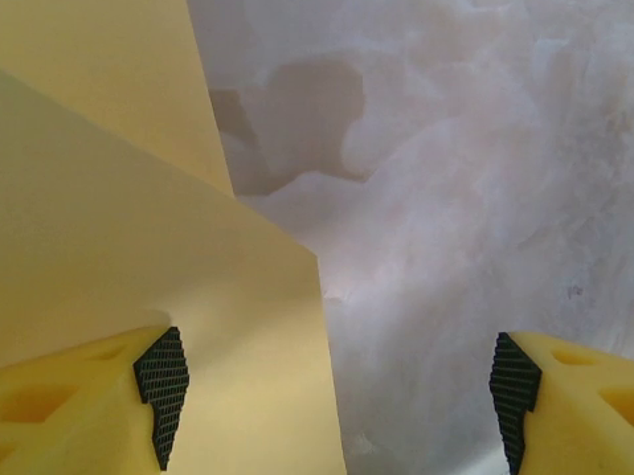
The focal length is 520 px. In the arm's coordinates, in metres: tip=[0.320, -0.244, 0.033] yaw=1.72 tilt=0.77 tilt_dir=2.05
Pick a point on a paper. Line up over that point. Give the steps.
Paper: pixel (64, 213)
Spot straight below the gripper: (279, 317)
Gap right in the picture ≈ -0.038 m
Gap up in the picture ≈ 0.030 m
Picture right, in the arm's axes = (cos(yaw), sin(yaw)) = (cos(1.72), sin(1.72)) = (-0.149, 0.989)
Picture up, in the arm's axes = (-sin(yaw), cos(yaw)) = (-0.989, -0.149)
Move = gap right * picture right + gap up * picture up = -0.038 * (-0.149, 0.989) + 0.030 * (-0.989, -0.149) = (-0.024, -0.042) m
Target = tip + move = (0.320, -0.244) + (-0.024, -0.042) = (0.296, -0.286) m
Length of the move = sqrt((-0.024)^2 + (-0.042)^2) = 0.048 m
Lined up before the move (within 0.02 m)? 0.048 >= 0.02, so no
